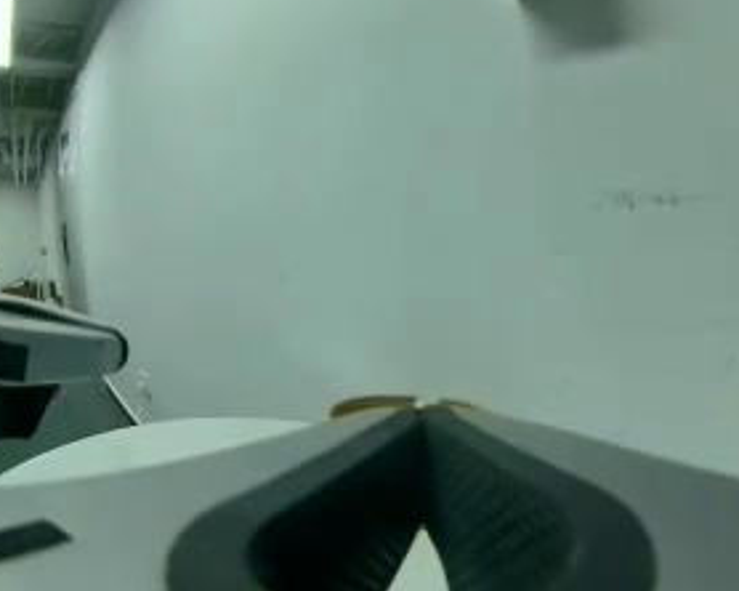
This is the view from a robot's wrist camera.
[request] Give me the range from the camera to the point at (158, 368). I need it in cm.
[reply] 148.1 centimeters
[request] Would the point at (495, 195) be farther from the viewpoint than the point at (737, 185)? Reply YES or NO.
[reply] YES
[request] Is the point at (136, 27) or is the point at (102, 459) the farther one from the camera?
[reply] the point at (136, 27)
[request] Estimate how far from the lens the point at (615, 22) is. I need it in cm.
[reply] 27.4 centimeters
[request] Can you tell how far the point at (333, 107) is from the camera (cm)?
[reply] 55.5 centimeters
